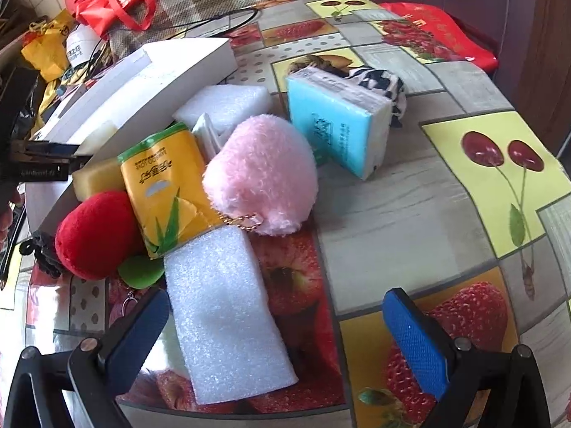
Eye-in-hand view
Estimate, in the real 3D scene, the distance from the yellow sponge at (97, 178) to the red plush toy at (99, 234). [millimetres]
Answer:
about 60 mm
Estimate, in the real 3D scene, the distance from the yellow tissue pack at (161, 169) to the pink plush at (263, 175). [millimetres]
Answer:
about 65 mm
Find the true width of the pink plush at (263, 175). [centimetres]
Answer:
about 5.5 cm
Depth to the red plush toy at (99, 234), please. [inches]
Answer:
about 4.7 in
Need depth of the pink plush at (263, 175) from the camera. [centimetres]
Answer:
about 11.9 cm
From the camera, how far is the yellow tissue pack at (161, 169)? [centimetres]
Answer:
about 13.8 cm
